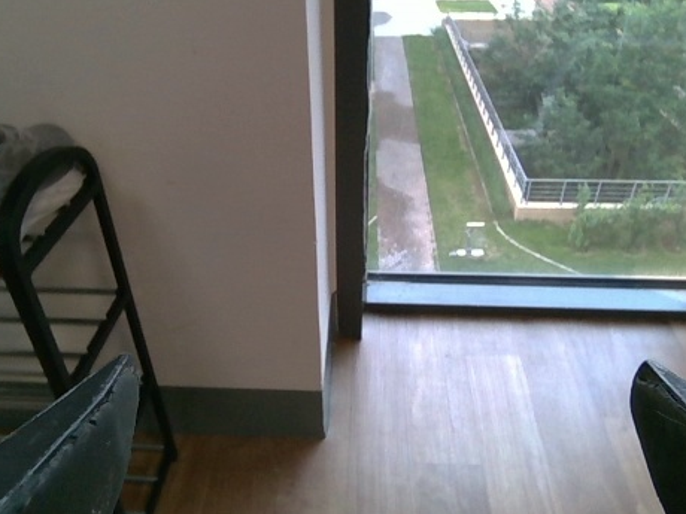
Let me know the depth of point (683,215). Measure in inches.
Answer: Approx. 45.3 in
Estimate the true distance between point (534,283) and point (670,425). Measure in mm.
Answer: Approx. 1244 mm
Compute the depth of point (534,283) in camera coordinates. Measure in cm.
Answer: Approx. 128.0 cm
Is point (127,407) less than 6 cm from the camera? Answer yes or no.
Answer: No
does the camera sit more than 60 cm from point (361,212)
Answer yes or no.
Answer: Yes
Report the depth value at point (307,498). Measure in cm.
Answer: Approx. 89.3 cm
